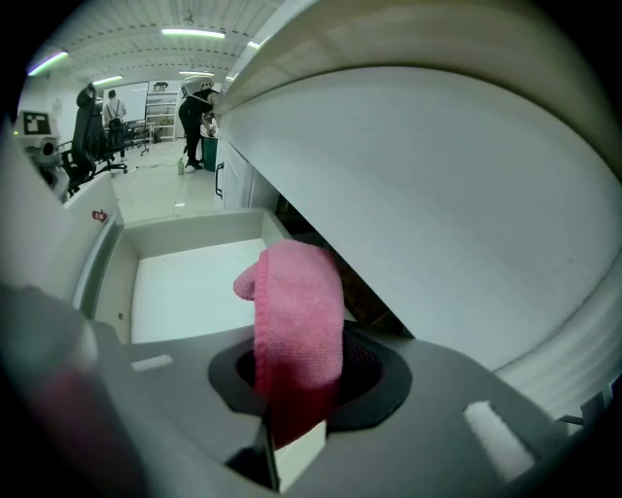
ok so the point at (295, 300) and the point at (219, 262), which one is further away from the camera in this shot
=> the point at (219, 262)
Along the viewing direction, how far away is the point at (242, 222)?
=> 9.0 inches
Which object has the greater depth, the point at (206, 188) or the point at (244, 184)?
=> the point at (206, 188)
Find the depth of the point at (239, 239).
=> 9.7 inches
